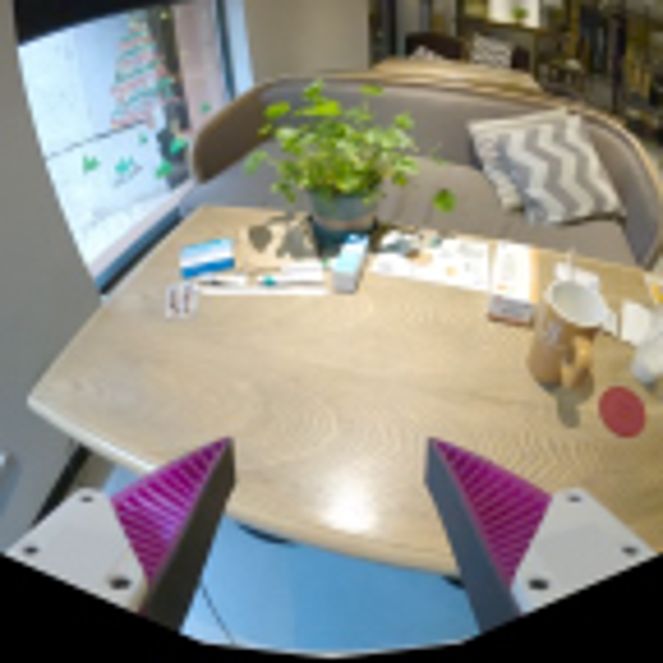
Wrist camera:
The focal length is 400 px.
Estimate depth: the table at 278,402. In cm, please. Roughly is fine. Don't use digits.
fifty-three centimetres
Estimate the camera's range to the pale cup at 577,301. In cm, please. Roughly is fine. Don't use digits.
forty-eight centimetres
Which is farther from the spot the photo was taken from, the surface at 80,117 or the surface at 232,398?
the surface at 80,117
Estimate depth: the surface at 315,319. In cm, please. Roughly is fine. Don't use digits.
sixty-four centimetres
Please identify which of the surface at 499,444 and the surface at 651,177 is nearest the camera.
the surface at 499,444
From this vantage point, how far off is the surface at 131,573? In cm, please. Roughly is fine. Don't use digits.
seven centimetres
